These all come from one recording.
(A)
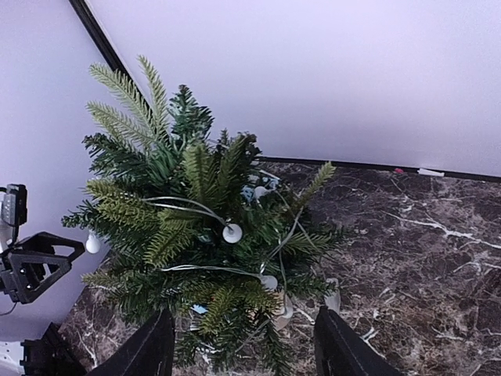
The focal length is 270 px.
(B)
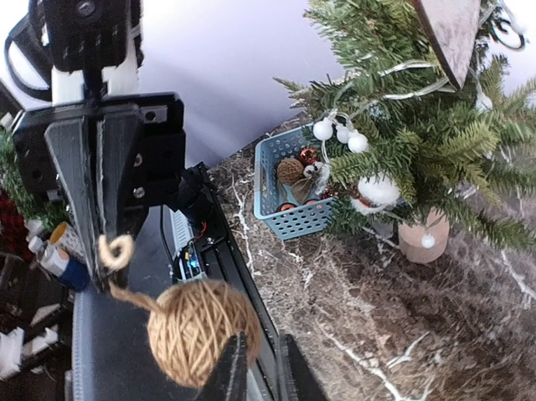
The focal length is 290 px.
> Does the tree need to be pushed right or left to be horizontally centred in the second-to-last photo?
Right
